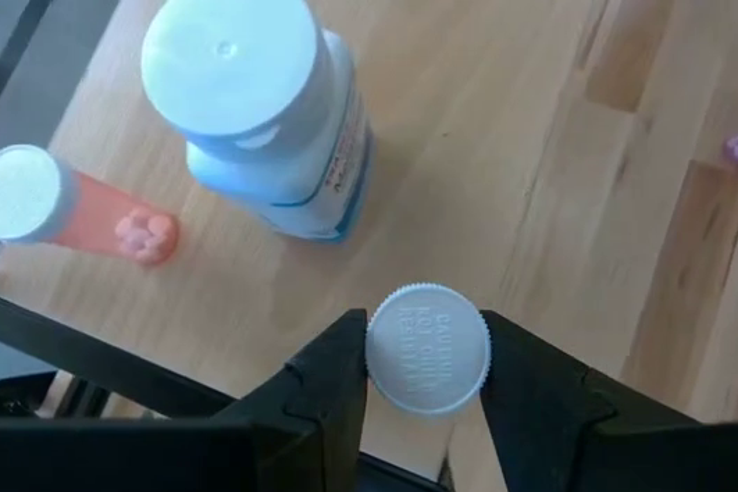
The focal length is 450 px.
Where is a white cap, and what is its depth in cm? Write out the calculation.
Position in the image: (427, 346)
Edge pixels: (428, 284), (428, 416)
Apparent span = 416 - 284 = 132 px
True span ≈ 2.6 cm
Depth = focal length * true span / apparent span = 450 * 2.6 / 132 = 8.9 cm
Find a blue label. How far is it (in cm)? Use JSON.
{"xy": [323, 203], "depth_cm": 13.0}
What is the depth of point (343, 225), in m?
0.158
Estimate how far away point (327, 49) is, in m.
0.102
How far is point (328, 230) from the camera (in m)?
0.153
